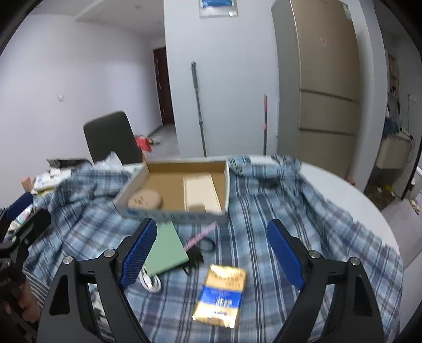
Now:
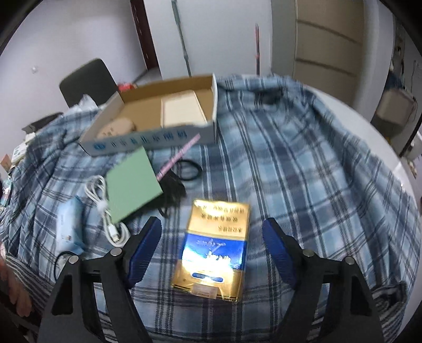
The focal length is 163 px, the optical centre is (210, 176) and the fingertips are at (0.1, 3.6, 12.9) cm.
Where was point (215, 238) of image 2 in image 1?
[223, 290]
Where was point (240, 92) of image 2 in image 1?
[247, 178]
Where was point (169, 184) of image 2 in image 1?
[192, 253]
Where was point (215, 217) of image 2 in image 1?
[223, 277]
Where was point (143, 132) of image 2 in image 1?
[172, 211]
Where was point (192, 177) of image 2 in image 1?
[208, 249]
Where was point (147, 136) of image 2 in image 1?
[175, 214]
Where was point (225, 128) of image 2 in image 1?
[233, 213]
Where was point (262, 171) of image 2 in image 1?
[258, 247]
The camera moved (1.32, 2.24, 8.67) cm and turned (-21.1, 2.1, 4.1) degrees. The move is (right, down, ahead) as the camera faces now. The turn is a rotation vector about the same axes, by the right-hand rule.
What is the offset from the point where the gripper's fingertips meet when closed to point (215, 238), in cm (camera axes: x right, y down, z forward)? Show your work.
Match in image 1: (223, 290)
Lens distortion: too large to triangulate
Depth ≈ 12.6 cm
Right of the camera ≈ 0.4 cm
Down from the camera ≈ 5.1 cm
From the fingertips = (right, down, depth) - fingertips = (0.4, 5.1, 12.6) - (0.1, 3.6, 12.9) = (0.3, 1.5, -0.3) cm
Would closing now pinch that exact spot? maybe
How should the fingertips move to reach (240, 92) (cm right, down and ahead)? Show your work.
Match in image 1: (247, 178)
Lens distortion: too large to triangulate
Depth ≈ 28.4 cm
Right of the camera ≈ 5.8 cm
Down from the camera ≈ -16.4 cm
From the fingertips = (right, down, depth) - fingertips = (5.8, -16.4, 28.4) - (0.1, 3.6, 12.9) = (5.7, -20.0, 15.5) cm
Would closing now pinch that exact spot? no
